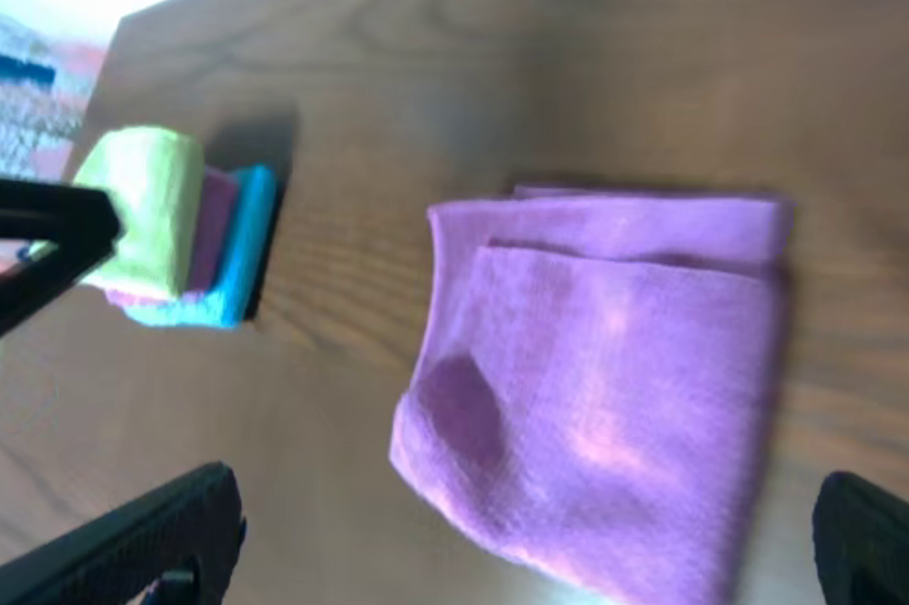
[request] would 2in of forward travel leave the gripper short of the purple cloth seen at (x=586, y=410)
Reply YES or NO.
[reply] YES.
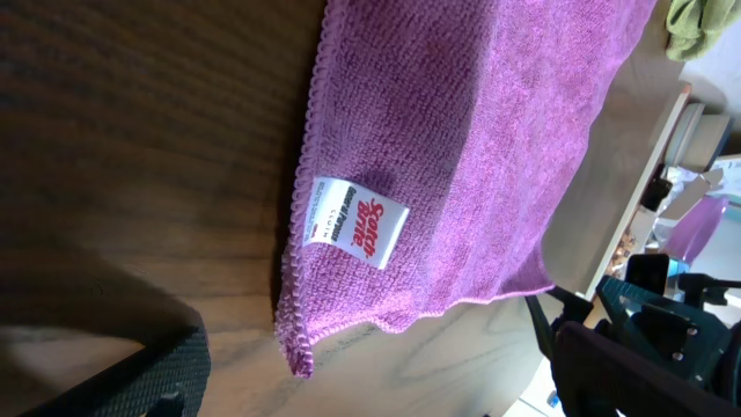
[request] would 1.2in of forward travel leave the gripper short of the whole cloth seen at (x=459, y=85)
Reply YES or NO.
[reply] YES.
